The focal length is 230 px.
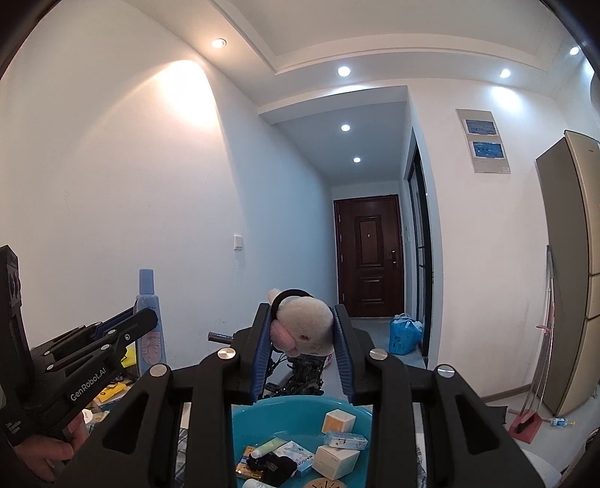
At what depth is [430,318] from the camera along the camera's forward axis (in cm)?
206.9

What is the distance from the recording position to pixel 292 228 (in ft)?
7.47

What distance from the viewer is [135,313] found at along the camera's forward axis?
0.479 ft

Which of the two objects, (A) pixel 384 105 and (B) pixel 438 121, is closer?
(B) pixel 438 121

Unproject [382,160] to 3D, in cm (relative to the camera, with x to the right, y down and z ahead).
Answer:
(116.0, -126.0, 288.6)

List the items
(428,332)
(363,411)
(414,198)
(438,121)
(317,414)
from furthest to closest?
(414,198) → (428,332) → (438,121) → (317,414) → (363,411)

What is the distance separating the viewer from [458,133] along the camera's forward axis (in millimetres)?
1128

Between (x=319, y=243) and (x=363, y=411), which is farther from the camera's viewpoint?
(x=319, y=243)

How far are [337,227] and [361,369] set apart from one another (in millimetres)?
4154

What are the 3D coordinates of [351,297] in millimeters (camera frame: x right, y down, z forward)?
(943, 836, 4031)

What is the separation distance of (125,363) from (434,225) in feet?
5.83

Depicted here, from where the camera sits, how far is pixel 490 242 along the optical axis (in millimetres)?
1073

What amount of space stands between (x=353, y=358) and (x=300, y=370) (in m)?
1.31

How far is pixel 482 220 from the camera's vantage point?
1095mm

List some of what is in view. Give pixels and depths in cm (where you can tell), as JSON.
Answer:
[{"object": "dark door", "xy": [369, 255], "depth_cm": 392.1}, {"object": "cream plush hair tie", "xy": [304, 327]}, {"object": "tube", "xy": [150, 349], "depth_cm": 15.7}, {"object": "teal basin", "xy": [285, 409], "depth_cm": 42.9}]

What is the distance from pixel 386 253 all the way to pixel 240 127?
3.18 metres

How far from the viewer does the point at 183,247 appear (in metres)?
1.00

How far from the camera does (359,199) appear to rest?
157.33 inches
